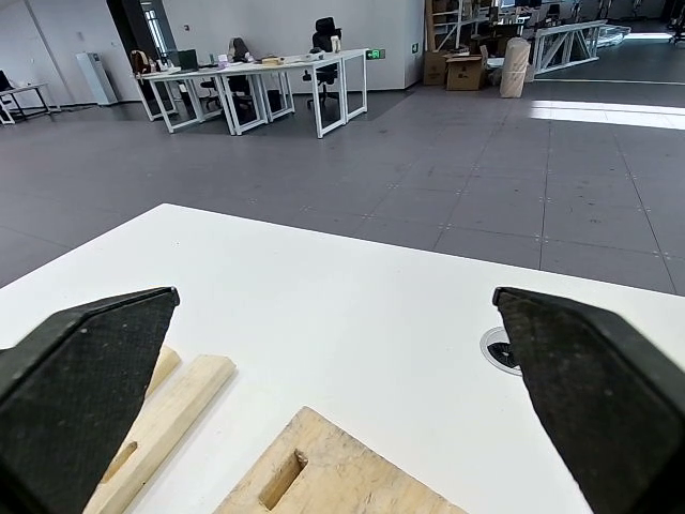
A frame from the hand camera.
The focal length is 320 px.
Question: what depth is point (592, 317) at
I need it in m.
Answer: 0.063 m from the camera.

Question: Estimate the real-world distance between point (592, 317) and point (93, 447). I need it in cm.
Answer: My estimate is 10.0 cm.

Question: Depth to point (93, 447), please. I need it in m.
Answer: Close to 0.063 m.

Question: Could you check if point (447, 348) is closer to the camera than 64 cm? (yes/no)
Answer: yes

